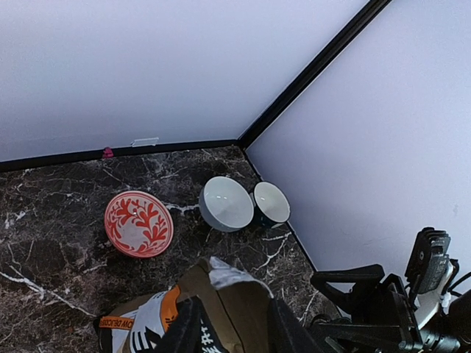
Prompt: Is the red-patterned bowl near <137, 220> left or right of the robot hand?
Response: left

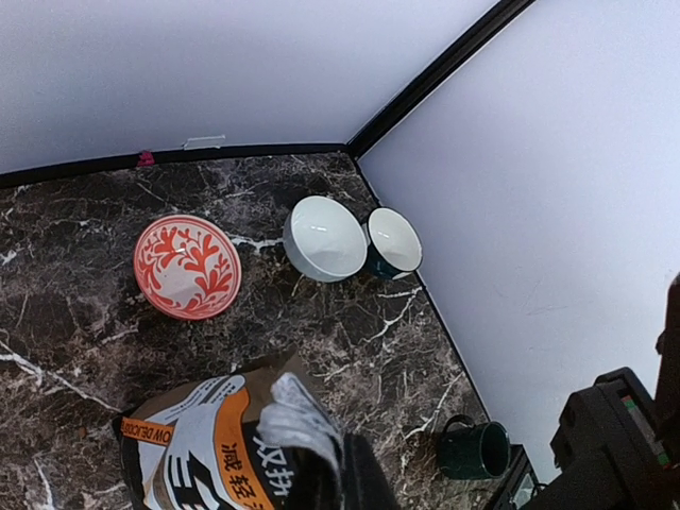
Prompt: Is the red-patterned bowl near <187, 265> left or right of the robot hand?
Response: left

